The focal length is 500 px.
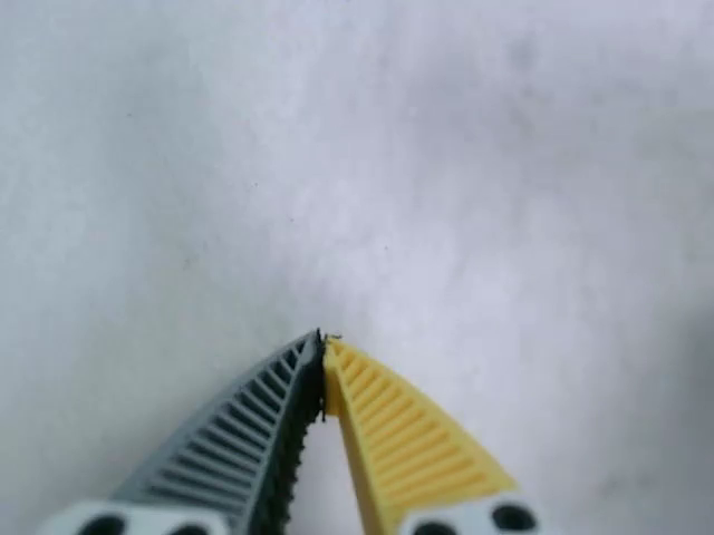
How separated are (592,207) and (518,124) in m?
0.033

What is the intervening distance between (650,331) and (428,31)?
0.366 ft

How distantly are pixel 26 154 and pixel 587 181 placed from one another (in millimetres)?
179

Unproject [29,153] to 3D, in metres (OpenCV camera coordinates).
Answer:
(-0.110, -0.038, 0.168)

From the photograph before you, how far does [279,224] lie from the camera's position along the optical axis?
0.507ft

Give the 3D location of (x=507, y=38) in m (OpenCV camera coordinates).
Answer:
(0.046, -0.072, 0.158)

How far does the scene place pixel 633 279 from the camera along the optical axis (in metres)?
0.141

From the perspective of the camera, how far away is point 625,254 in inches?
5.60

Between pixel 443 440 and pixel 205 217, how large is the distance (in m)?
0.102

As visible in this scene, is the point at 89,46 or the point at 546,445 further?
the point at 89,46

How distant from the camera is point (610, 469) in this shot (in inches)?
5.22

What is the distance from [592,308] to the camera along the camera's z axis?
0.461ft

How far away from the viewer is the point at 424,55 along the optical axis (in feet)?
0.525

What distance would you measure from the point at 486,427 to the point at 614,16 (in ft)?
0.427

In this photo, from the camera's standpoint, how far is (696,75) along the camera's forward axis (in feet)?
0.490

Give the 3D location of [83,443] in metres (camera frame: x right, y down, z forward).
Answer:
(-0.081, 0.051, 0.148)

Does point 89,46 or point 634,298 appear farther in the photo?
point 89,46

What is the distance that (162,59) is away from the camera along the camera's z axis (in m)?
0.169

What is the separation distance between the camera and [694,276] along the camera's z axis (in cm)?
13.9

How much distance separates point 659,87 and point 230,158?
0.433 feet

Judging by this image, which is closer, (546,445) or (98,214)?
(546,445)
